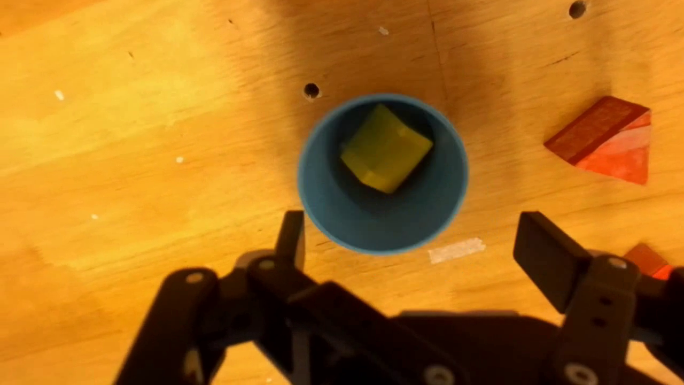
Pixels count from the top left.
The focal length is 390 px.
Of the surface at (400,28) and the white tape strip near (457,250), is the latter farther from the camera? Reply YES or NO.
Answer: YES
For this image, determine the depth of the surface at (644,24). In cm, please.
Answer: 22.3 centimeters, roughly.
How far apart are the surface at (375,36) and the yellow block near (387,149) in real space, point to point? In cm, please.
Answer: Roughly 6.8 centimeters.
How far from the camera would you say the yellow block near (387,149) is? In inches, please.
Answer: The depth is 8.8 inches.
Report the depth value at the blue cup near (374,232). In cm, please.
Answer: Approximately 22.0 centimeters.
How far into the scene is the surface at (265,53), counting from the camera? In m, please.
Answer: That's 0.237 meters.
